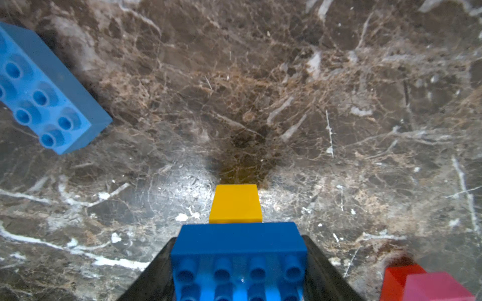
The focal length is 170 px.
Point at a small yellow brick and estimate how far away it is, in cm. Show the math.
Pixel: (236, 206)
Edge pixels: (212, 204), (259, 203)
Apparent size = √((259 - 212)² + (204 - 203)²) = 47 px
Actual size ≈ 3.1 cm
Depth = focal length · actual size / apparent size = 170 · 3.1 / 47 = 11.2 cm
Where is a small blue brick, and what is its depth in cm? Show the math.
Pixel: (233, 261)
Edge pixels: (171, 261), (306, 261)
Apparent size = 306 - 171 = 135 px
Actual size ≈ 6.3 cm
Depth = focal length · actual size / apparent size = 170 · 6.3 / 135 = 7.9 cm
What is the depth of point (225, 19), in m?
0.104
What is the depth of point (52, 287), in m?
0.164
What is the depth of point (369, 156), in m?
0.130
